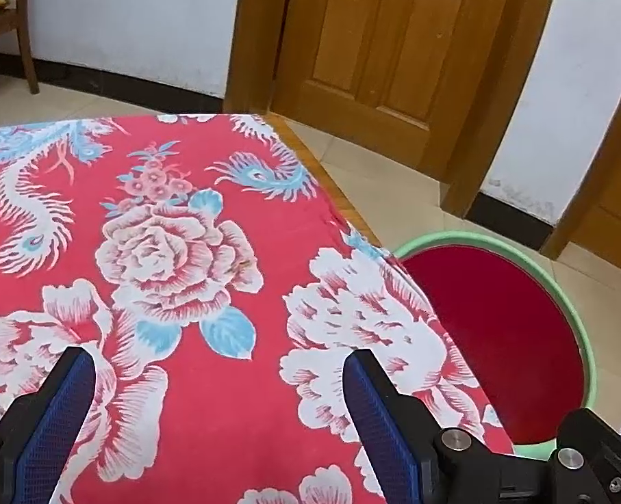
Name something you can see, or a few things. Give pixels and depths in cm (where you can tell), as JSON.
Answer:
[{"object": "red flowered tablecloth", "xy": [69, 267], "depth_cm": 24.7}, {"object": "basin", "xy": [589, 355]}]

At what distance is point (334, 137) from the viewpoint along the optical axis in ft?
5.626

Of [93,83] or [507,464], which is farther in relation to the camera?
[93,83]

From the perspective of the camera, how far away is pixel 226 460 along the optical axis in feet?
0.619

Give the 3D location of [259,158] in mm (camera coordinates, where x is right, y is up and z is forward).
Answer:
(-48, 90, 403)

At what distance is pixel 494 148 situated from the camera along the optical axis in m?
1.314

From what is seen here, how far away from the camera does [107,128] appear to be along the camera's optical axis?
38.5 cm

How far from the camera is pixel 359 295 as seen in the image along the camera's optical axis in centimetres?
29.8

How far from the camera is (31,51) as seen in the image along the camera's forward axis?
1.497m

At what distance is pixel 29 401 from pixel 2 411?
13.8 cm

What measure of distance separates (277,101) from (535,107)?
1.036 m

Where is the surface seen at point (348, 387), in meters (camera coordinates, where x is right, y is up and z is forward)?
(0.012, -0.039, 0.119)

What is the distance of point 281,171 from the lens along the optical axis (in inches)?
15.56

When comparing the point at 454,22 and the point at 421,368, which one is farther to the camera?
the point at 454,22

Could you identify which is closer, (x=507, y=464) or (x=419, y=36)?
(x=507, y=464)

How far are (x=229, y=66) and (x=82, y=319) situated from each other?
1370mm

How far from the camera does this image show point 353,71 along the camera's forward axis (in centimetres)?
154.6
